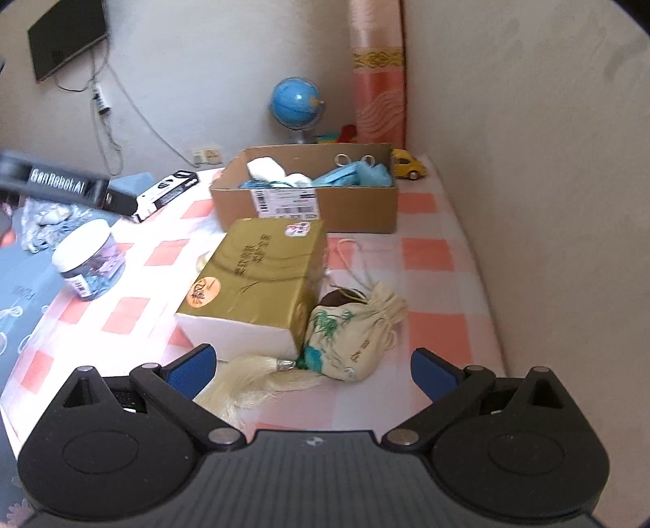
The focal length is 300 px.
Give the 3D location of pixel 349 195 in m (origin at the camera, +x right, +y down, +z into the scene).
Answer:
(0.036, -0.091, 0.323)

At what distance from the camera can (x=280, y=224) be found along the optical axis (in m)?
0.281

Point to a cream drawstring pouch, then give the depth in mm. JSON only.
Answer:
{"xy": [352, 335], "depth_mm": 226}

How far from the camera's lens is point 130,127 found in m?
1.248

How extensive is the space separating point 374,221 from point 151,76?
1.449 meters

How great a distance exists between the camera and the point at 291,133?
1249mm

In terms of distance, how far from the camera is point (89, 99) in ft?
3.579

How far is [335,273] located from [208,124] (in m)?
1.302

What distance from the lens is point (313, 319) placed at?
0.227 meters

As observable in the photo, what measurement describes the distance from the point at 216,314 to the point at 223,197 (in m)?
0.192

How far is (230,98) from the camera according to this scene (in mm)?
1152

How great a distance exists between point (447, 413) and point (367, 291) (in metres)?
0.227

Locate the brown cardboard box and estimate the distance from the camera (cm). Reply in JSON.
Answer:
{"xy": [349, 211], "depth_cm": 33.9}

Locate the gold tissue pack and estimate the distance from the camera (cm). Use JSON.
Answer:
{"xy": [260, 284], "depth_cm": 22.4}

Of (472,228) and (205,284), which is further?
(472,228)

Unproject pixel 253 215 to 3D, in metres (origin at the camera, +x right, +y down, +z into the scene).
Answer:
(-0.078, -0.078, 0.363)

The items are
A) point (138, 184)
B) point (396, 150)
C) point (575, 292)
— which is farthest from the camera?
point (138, 184)

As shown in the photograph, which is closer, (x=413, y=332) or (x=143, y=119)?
(x=413, y=332)

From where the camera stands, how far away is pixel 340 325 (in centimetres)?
22.7

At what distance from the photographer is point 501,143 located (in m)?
0.222
